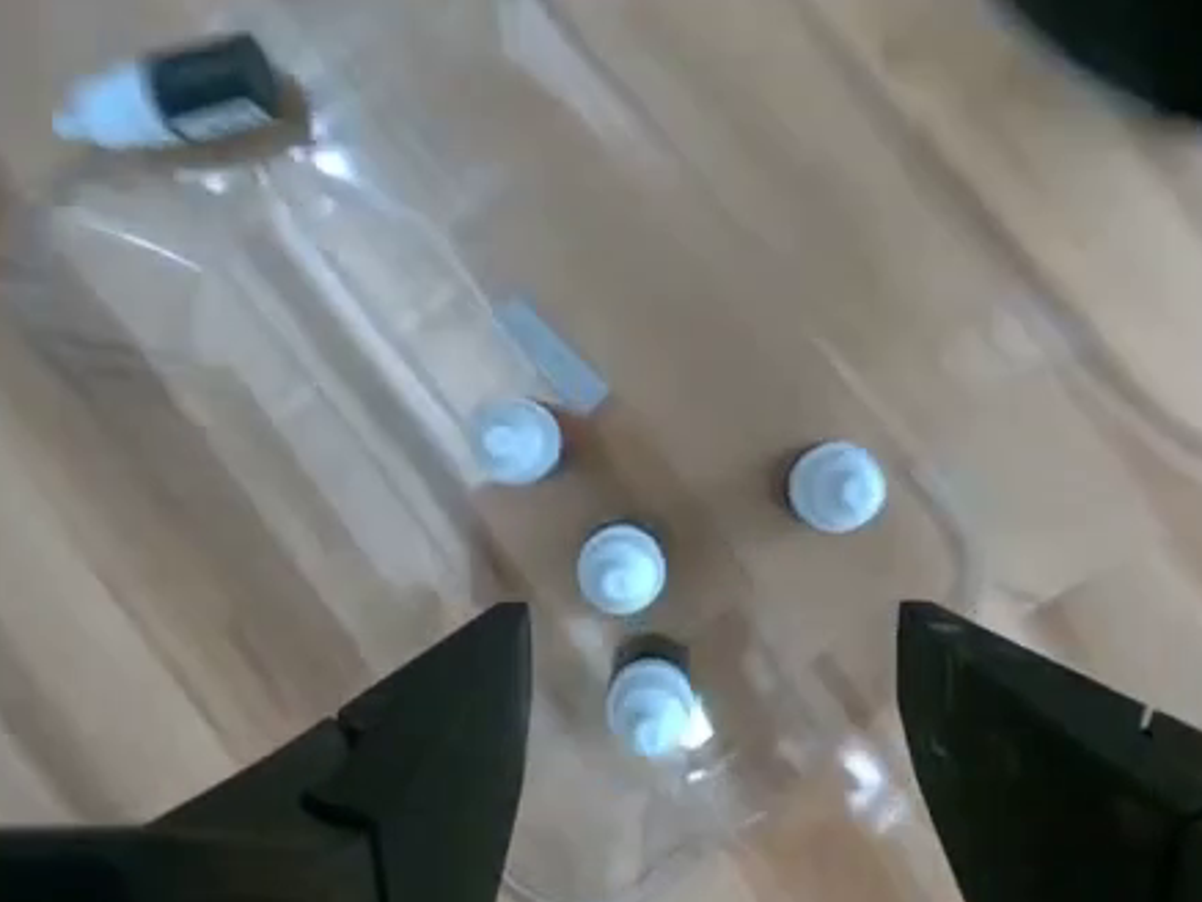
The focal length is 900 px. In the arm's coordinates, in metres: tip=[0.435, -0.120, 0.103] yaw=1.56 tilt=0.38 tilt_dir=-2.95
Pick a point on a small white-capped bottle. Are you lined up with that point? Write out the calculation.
Small white-capped bottle: at (620, 562)
Going straight down, the gripper lands at: (717, 565)
Error right in the picture: about -0.019 m
Error up in the picture: about 0.004 m
Picture right, in the arm's axes = (cos(yaw), sin(yaw)) = (cos(1.56), sin(1.56)) = (0.011, 1.000)
Picture up, in the arm's axes = (-sin(yaw), cos(yaw)) = (-1.000, 0.011)
Move = error right * picture right + error up * picture up = -0.019 * (0.011, 1.000) + 0.004 * (-1.000, 0.011) = (-0.004, -0.019) m
New position = tip + move = (0.435, -0.120) + (-0.004, -0.019) = (0.431, -0.139) m
Distance to move = sqrt((-0.004)^2 + (-0.019)^2) = 0.019 m
Lined up (within 0.02 m)? 0.019 < 0.02, so yes
